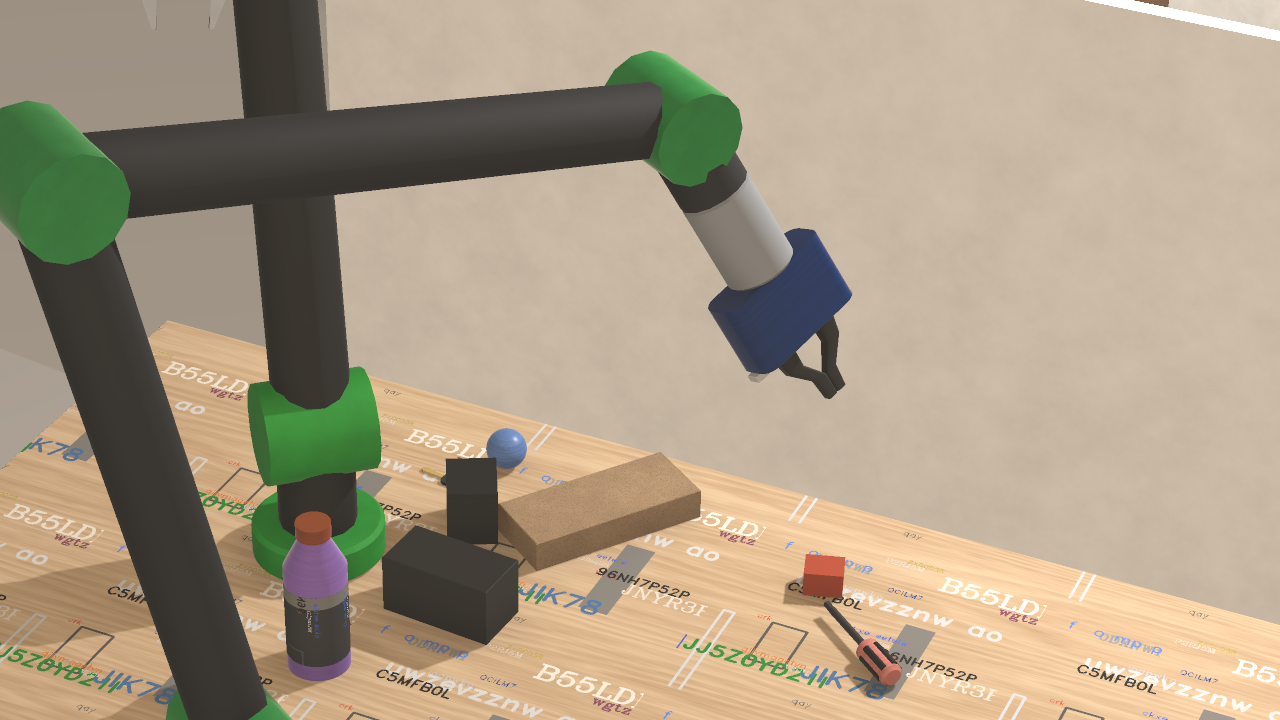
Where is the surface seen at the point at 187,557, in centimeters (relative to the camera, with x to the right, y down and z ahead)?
(-31.6, 13.8, 219.2)

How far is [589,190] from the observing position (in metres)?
3.266

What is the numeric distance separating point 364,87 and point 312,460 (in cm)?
73.4

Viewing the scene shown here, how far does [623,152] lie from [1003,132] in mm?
761

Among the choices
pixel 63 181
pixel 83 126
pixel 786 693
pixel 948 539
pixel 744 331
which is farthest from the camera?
pixel 83 126

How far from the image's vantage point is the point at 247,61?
2583 millimetres

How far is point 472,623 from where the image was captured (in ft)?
8.801

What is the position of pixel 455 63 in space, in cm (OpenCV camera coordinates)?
(-19.1, -30.8, 325.8)

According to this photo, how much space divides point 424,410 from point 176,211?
3.057 feet

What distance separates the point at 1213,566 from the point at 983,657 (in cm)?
55.9

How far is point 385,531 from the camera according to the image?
279.9cm

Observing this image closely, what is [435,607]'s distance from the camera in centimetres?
269.5

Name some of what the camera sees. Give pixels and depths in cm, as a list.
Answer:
- block [472,500]: 278.5 cm
- box [598,510]: 280.7 cm

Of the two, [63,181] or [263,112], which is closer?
[63,181]

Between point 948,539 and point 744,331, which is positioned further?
point 948,539

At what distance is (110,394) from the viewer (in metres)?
2.092

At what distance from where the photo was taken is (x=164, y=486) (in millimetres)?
2151

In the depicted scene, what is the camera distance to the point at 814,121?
310.6 centimetres
